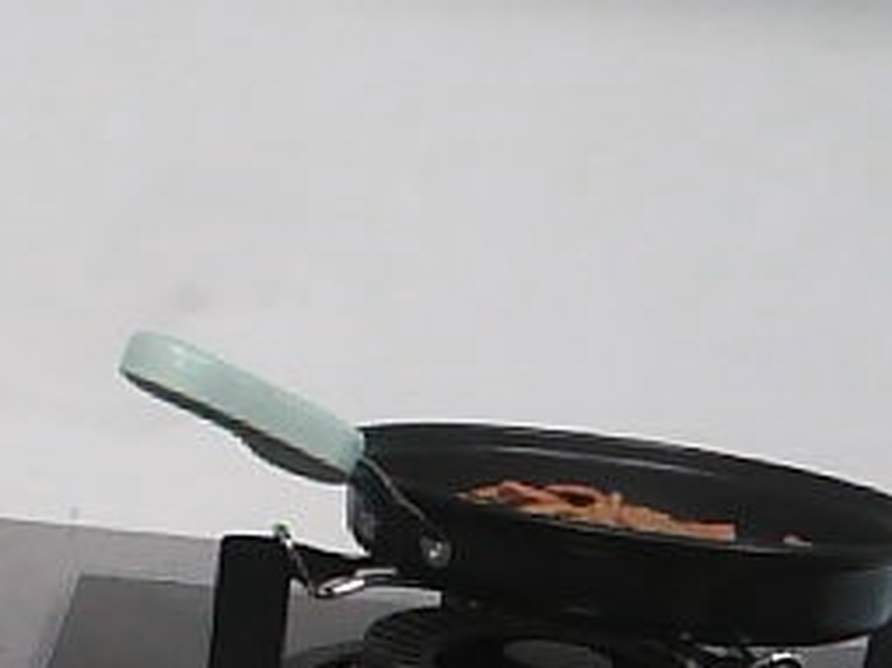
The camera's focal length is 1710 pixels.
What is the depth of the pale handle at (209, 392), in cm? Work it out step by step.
Physical size ~ 6.1 cm
Edge pixels: (124, 350), (356, 465)
Apparent size = sqrt((356 - 124)**2 + (465 - 350)**2) = 259 px
Distance from the camera = focal length * physical size / apparent size = 1710 * 6.1 / 259 = 40.3 cm
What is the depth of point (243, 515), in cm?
74.8
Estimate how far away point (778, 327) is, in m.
0.727
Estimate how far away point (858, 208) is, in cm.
71.3
